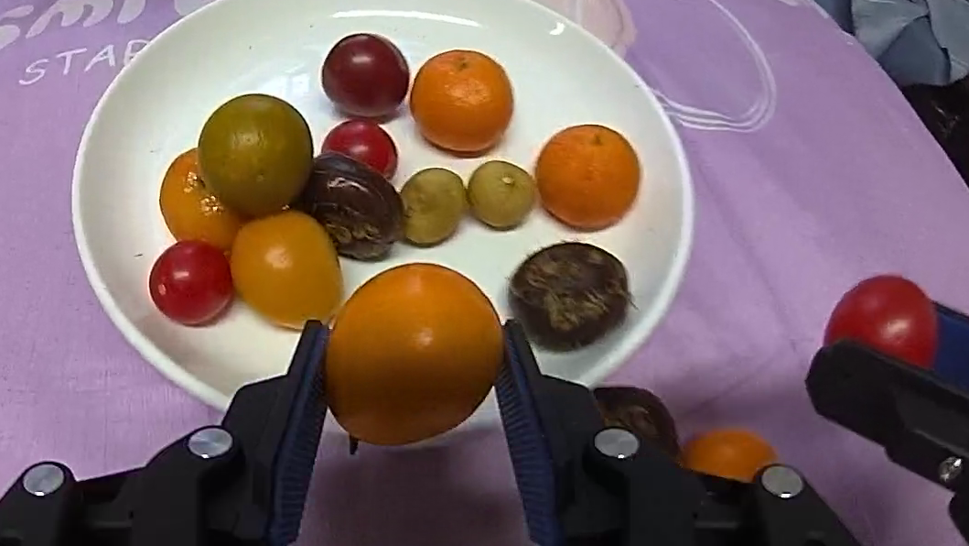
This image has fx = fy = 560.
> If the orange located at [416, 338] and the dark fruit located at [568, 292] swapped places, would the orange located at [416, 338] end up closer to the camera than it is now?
no
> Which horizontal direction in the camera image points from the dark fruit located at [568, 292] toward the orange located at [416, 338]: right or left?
left
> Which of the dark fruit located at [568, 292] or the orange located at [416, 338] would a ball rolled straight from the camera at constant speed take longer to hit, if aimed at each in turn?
the dark fruit
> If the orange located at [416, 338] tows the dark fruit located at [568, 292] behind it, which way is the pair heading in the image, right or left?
left
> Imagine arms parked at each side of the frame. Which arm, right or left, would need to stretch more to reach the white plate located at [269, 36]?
right
